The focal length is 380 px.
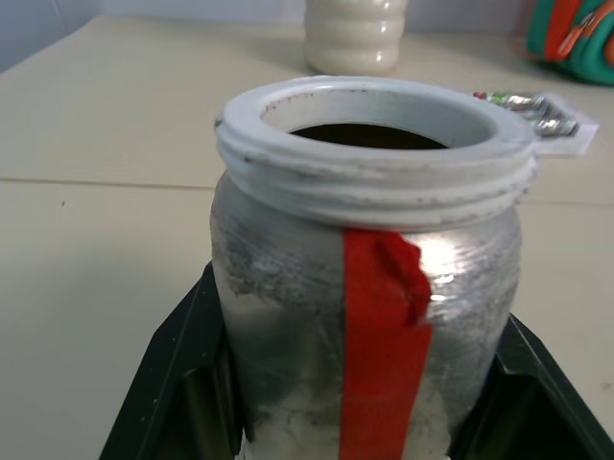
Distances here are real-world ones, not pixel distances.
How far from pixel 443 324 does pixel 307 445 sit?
0.030 metres

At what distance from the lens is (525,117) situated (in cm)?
27.6

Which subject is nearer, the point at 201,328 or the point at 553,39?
the point at 201,328

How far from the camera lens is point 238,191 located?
5.7 centimetres

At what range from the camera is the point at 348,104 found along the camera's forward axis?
6.8 centimetres

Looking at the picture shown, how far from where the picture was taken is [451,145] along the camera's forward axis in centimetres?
6.5

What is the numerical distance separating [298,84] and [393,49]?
0.350 meters

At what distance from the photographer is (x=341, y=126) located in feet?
0.234

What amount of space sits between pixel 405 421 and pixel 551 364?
0.026 meters

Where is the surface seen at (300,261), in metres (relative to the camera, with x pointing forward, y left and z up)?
(0.053, 0.001, -0.004)

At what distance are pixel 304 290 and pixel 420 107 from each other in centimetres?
3.9

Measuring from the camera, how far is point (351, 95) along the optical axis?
0.220 feet

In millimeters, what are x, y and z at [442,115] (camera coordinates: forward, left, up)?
(65, -24, 20)

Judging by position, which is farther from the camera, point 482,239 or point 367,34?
point 367,34

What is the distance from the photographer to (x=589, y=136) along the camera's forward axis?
264 millimetres

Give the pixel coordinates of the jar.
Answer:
(369, 287)

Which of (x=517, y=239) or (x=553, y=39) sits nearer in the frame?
(x=517, y=239)

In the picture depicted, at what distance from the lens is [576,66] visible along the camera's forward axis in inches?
14.36
